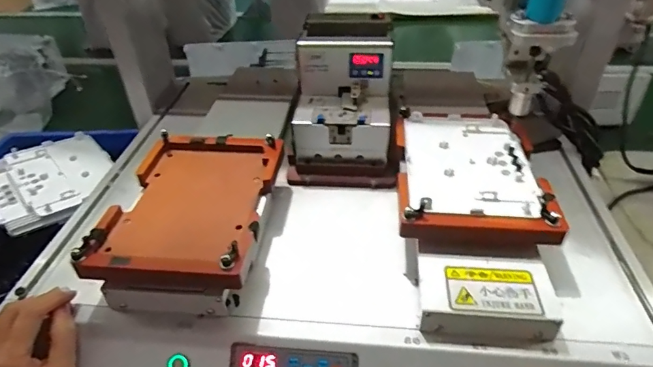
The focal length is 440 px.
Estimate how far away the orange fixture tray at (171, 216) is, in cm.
49.8
